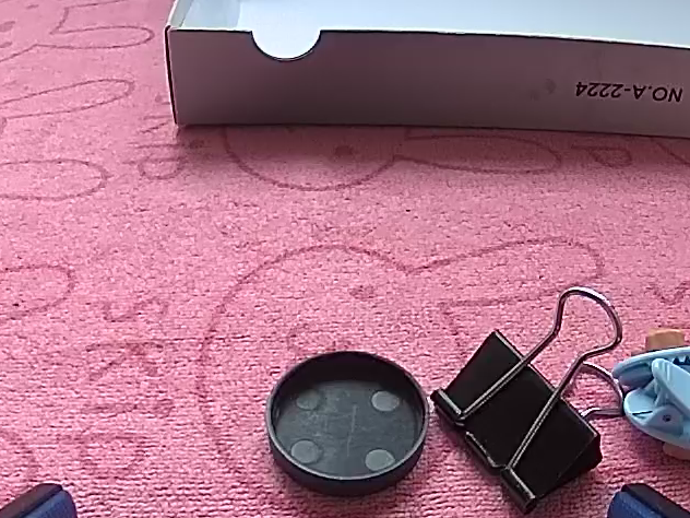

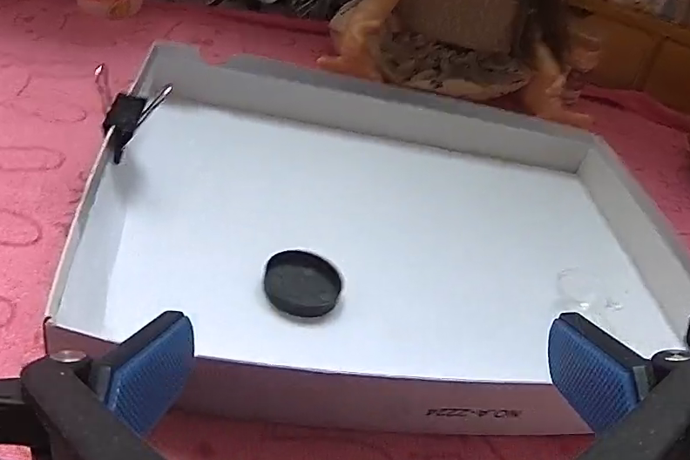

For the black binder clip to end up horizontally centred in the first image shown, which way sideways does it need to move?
left

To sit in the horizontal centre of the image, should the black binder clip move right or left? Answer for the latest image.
right

